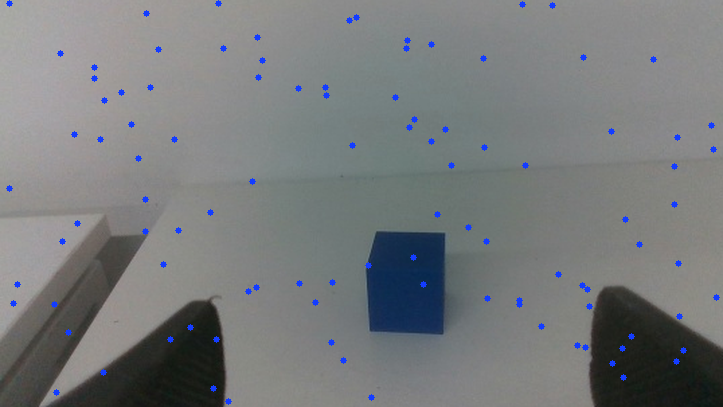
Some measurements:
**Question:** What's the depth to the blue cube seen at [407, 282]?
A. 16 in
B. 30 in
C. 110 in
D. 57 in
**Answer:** A. 16 in

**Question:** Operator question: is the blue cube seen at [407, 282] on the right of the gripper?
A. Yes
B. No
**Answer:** A. Yes

